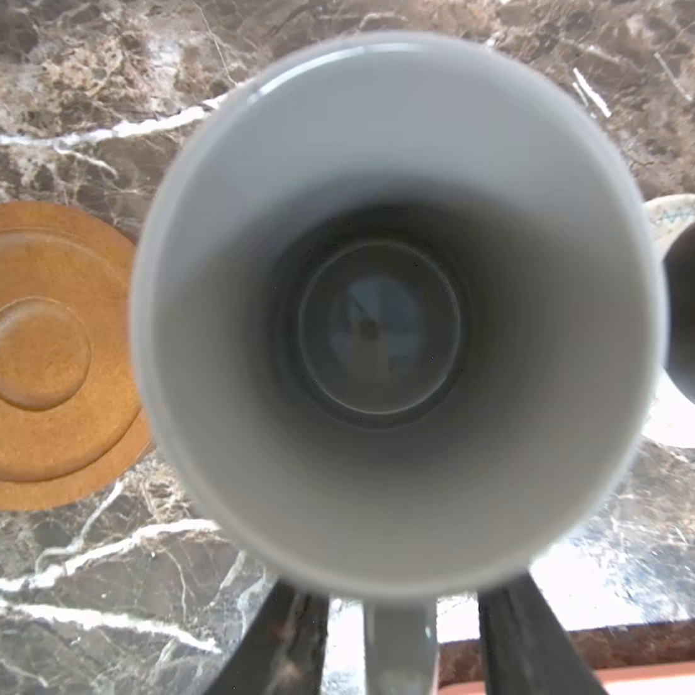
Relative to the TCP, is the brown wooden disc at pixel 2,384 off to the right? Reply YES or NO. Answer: NO
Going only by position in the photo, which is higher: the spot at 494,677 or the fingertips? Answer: The fingertips.
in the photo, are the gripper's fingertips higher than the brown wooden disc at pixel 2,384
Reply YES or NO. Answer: NO.
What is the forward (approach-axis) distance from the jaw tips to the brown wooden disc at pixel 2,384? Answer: 7.2 cm forward.
